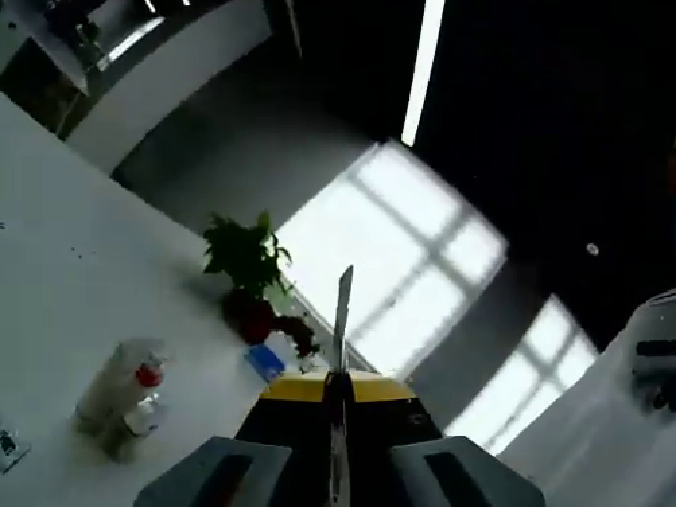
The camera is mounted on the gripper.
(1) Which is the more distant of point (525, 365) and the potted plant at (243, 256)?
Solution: Point (525, 365).
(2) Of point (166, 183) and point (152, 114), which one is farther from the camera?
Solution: Point (166, 183).
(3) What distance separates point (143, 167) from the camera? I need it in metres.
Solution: 2.60 m.
